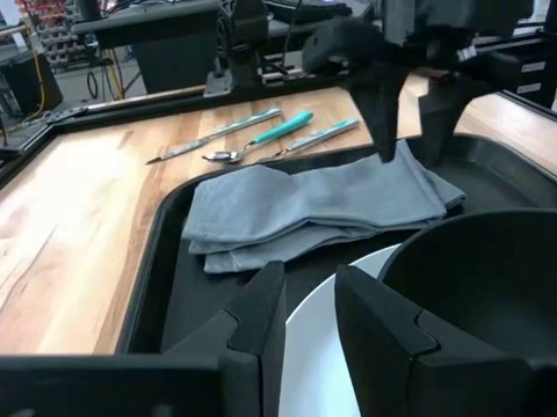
> Could you estimate how far the spot at (132, 293) is from the camera in metres? Answer in JSON.
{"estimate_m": 0.28}
> Check whether the cloth located at (306, 209) lies at a greater depth than the spot at (70, 219). Answer in JSON.
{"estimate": false}
> Range to the green handle located at (282, 127) in metres? Answer in JSON.
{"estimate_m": 0.54}
> Estimate the distance from the camera to the spot at (99, 348). Give it in metres. Answer in JSON.
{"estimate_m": 0.27}
> Is the spot at (70, 240) nearer than 0.81 m to the camera or not? Answer in JSON.
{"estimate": true}
> How far away from the viewer does the spot at (377, 68) sit in metres? Answer in JSON.
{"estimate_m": 0.29}
> Tell me the distance from the camera to the spot at (378, 95). Give it in metres. Answer in JSON.
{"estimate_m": 0.30}
> Camera distance of the spot at (410, 100) in metres? Answer in JSON.
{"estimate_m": 0.59}
